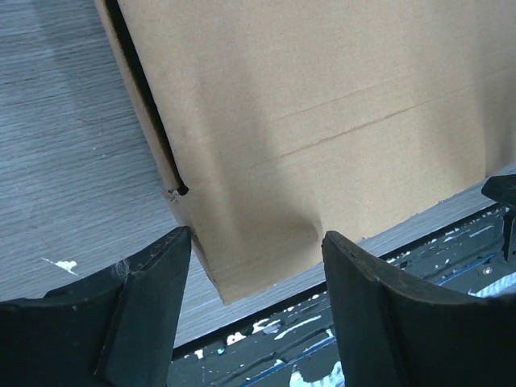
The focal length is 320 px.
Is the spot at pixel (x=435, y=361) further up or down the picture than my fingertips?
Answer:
down
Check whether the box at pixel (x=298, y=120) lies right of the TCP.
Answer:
yes
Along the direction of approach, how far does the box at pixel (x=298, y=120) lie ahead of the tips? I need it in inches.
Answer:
1.4 inches
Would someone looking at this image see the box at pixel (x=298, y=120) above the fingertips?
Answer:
yes
